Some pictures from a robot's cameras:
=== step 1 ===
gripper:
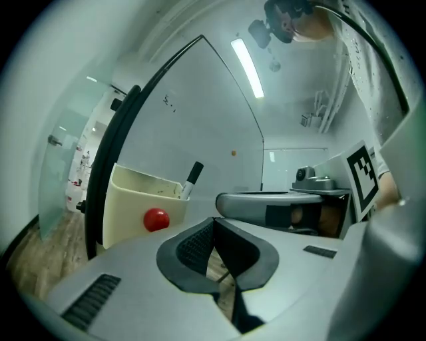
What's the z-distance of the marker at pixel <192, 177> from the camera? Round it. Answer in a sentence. That's 17 centimeters.
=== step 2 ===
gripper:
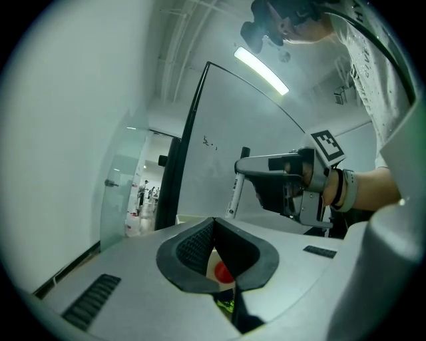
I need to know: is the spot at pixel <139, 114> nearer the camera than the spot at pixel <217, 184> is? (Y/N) N
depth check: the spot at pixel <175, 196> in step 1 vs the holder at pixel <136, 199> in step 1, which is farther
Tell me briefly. Looks like the spot at pixel <175, 196> in step 1.
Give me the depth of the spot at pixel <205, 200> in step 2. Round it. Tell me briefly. Maybe 24 centimeters.
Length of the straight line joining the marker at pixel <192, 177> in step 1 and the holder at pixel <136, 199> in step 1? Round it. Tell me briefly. Just about 10 centimeters.
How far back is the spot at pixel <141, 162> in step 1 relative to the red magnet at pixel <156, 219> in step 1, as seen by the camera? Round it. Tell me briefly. by 9 centimeters
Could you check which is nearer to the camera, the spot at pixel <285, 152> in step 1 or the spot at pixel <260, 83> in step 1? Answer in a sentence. The spot at pixel <260, 83> in step 1 is in front.
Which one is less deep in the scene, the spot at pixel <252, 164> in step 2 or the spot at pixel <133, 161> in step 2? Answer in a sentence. The spot at pixel <252, 164> in step 2 is closer.
